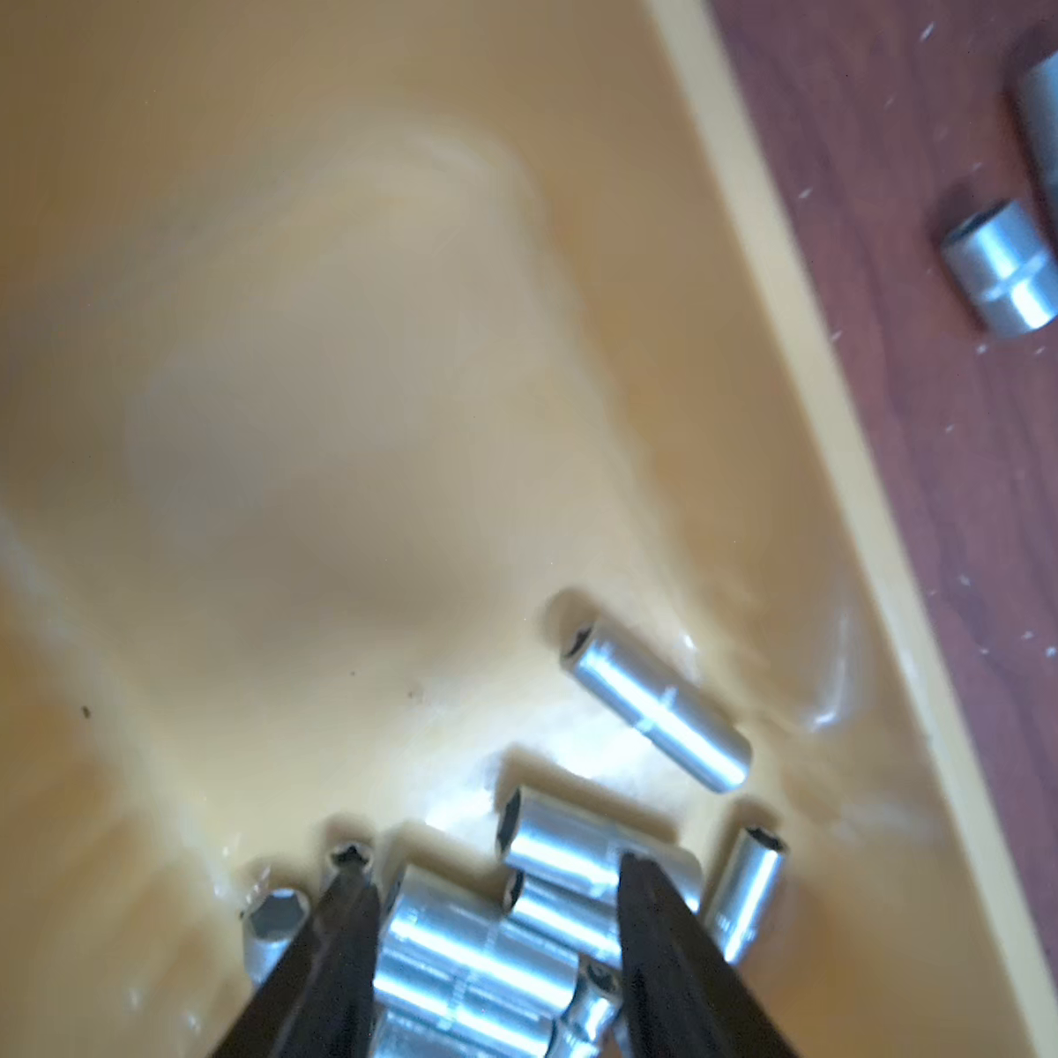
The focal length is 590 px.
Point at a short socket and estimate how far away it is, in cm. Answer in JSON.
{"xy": [1002, 262], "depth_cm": 12.3}
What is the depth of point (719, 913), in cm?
14.9
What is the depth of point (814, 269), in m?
0.134
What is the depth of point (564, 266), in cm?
12.9
